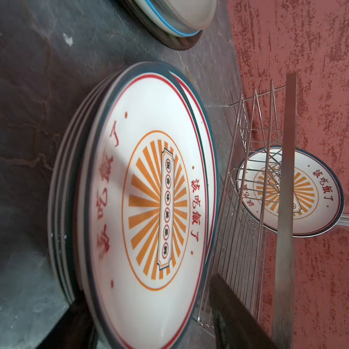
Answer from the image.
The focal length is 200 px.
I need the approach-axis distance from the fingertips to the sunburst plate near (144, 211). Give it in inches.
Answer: 2.3 inches from the fingertips.
